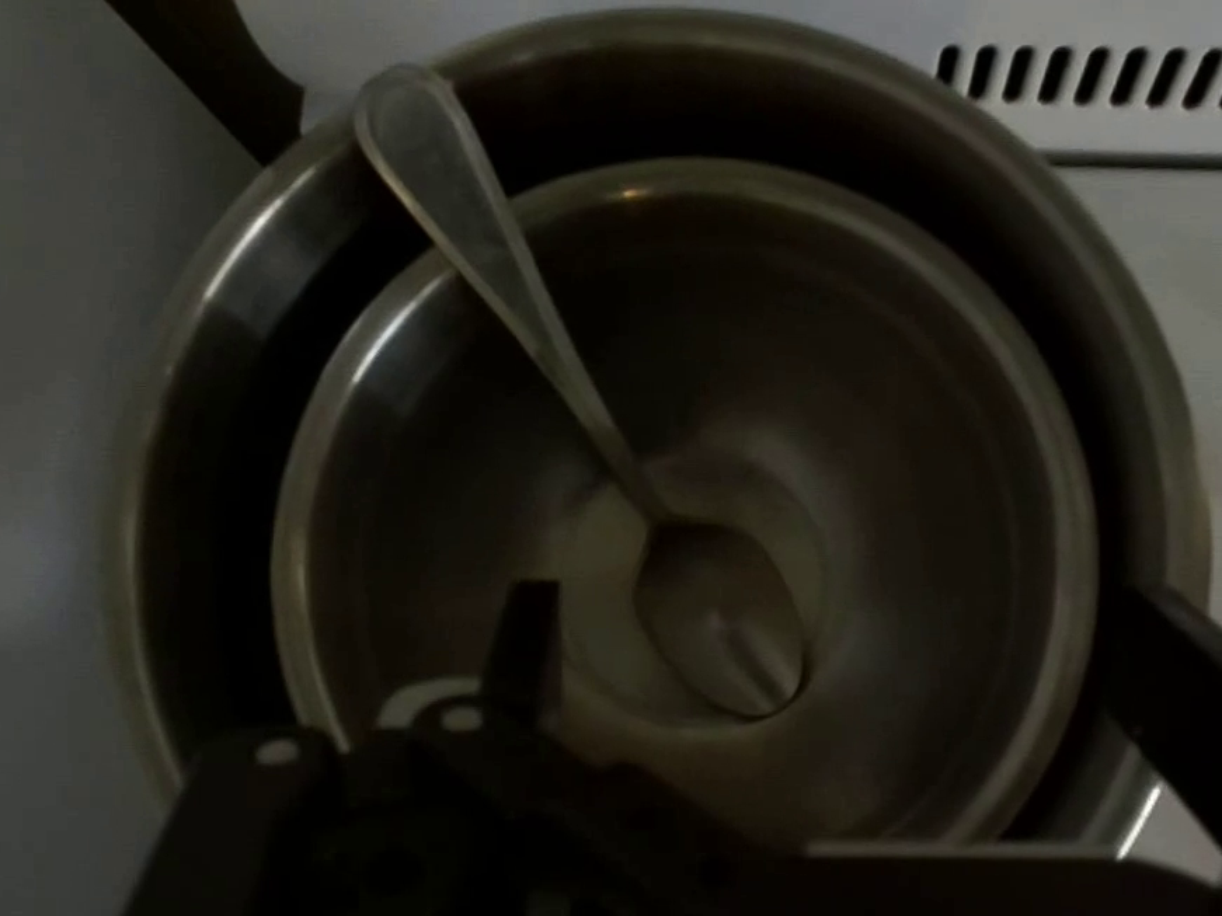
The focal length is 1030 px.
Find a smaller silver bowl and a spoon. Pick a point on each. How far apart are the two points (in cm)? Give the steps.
Smaller silver bowl: pixel (818, 369), depth ≈ 25.8 cm
Spoon: pixel (713, 594), depth ≈ 28.7 cm
Offset across the image ≈ 6.4 cm
Depth offset = 28.7 − 25.8 = 2.9 cm
Total distance = √(offset across the image² + depth offset²) = √(6.4² + 2.9²) = 7.0 cm
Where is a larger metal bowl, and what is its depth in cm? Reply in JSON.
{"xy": [632, 86], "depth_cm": 22.5}
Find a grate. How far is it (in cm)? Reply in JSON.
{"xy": [1124, 79], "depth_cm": 32.0}
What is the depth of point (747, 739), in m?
0.286
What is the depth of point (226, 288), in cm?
22.9
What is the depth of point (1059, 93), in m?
0.323
